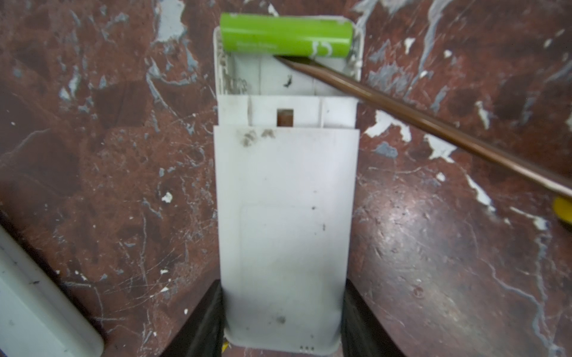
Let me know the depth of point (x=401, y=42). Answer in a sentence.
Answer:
Its depth is about 0.074 metres.
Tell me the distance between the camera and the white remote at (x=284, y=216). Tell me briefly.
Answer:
Around 0.074 metres.
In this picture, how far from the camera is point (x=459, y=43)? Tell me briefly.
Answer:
Roughly 0.071 metres.
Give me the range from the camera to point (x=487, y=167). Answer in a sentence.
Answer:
It's roughly 0.077 metres from the lens.
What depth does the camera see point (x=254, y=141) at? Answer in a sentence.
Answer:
It's about 0.070 metres away.
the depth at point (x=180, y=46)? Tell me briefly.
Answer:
0.089 metres, roughly.
